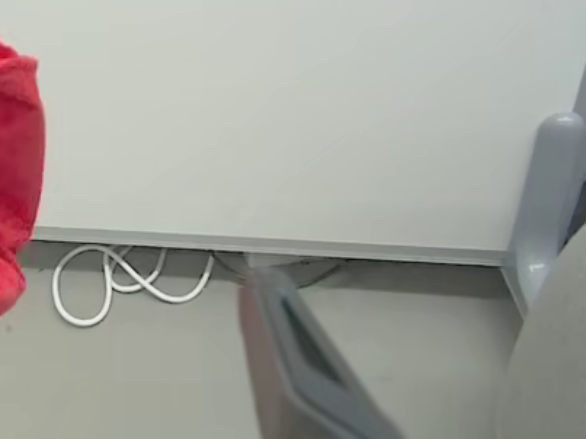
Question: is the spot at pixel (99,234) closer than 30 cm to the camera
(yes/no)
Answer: No.

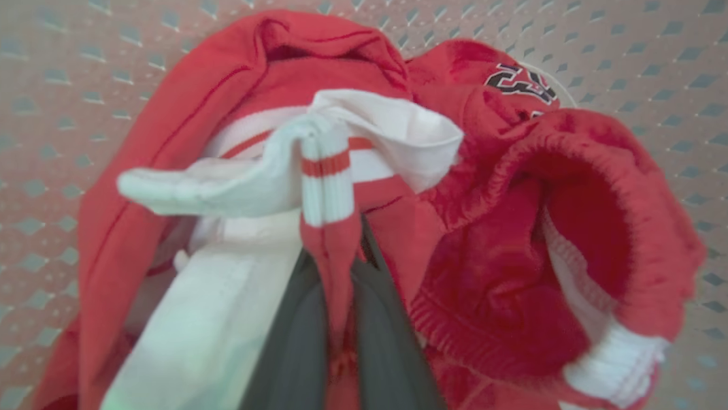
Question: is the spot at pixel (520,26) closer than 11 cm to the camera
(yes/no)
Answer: No.

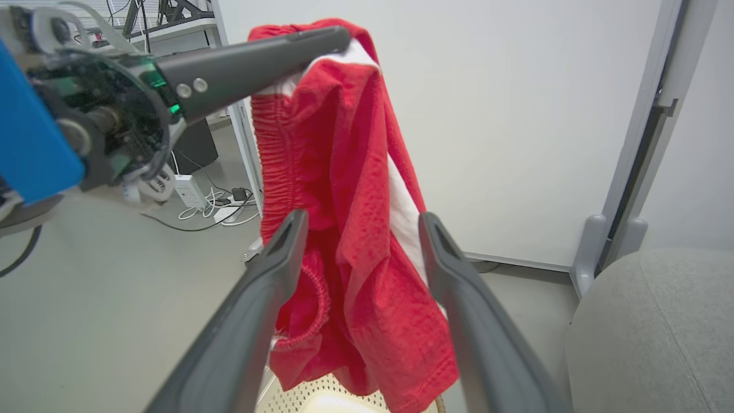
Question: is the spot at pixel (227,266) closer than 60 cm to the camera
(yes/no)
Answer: No.

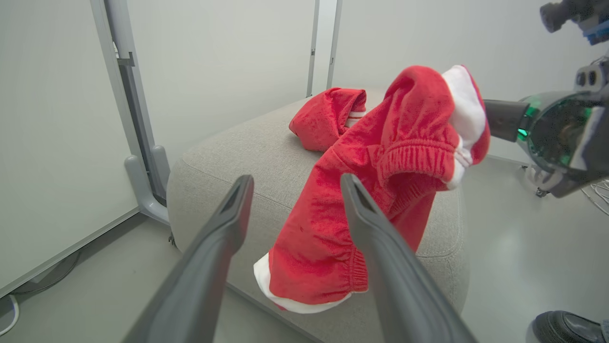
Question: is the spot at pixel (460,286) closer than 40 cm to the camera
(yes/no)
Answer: Yes.

